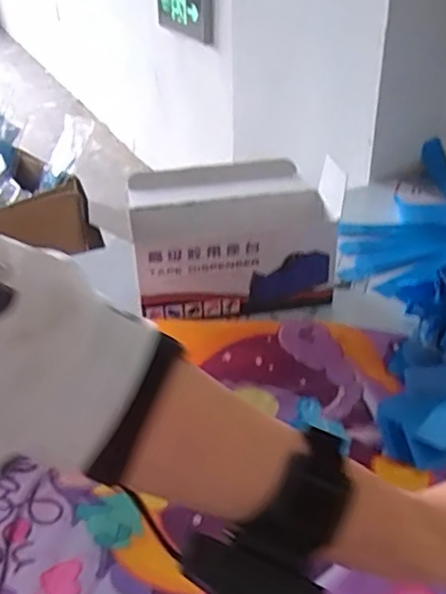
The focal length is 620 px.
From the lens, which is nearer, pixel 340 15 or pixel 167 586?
pixel 167 586

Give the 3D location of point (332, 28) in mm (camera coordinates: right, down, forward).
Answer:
(224, -552, 1301)

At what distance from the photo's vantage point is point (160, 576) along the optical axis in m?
0.426

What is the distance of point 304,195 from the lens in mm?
687

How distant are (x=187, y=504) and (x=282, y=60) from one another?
4.450ft

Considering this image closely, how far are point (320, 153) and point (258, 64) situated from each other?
26.7cm

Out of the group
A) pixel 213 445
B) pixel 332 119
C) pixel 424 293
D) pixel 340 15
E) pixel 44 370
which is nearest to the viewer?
pixel 44 370

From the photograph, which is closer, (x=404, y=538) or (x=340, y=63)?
(x=404, y=538)

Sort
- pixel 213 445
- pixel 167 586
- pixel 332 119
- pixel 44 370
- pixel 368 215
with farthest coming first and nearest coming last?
pixel 332 119
pixel 368 215
pixel 167 586
pixel 213 445
pixel 44 370

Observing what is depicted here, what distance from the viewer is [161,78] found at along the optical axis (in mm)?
2053

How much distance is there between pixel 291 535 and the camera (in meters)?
0.293

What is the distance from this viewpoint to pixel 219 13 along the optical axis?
1592 millimetres

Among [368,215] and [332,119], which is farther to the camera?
[332,119]

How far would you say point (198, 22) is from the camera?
65.90 inches

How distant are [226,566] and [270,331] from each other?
31.9 centimetres

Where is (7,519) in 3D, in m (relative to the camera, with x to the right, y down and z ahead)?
(-0.166, 0.171, 0.467)

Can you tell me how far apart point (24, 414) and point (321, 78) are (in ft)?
4.283

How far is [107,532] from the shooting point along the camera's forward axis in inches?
17.99

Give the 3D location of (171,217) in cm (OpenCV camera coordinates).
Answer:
(-5.5, -8.5, 66.0)

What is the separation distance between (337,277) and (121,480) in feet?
1.618

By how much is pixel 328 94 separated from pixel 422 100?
1.287ft

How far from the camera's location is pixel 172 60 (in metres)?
1.917

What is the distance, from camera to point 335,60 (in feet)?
4.414
